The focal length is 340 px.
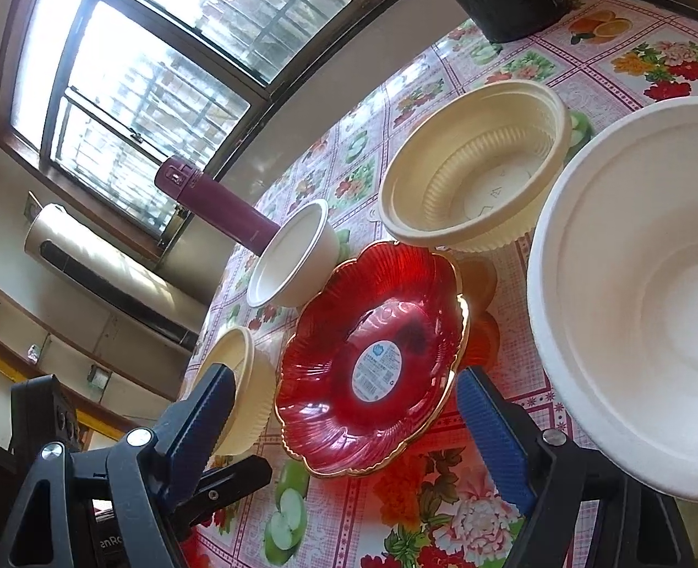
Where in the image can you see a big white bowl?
(664, 295)

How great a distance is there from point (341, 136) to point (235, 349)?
0.432 m

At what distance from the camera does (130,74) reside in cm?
119.0

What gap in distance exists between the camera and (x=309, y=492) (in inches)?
7.89

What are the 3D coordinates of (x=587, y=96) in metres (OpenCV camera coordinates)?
(0.187, -0.144, 0.186)

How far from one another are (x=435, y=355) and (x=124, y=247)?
90.86 inches

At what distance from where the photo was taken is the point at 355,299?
263mm

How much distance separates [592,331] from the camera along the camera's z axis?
0.338 ft

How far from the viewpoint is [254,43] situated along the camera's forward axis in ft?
3.883

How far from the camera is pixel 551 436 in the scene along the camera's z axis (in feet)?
0.231

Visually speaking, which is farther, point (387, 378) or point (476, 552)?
point (387, 378)

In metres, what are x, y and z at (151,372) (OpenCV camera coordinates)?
(-1.332, 0.603, 1.958)

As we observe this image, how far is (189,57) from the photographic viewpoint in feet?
3.740

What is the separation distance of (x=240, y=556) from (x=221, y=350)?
224mm

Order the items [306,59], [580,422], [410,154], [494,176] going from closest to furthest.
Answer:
[580,422], [494,176], [410,154], [306,59]

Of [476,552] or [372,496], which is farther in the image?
[372,496]

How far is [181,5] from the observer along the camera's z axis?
98.2cm

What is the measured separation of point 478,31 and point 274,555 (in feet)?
2.245
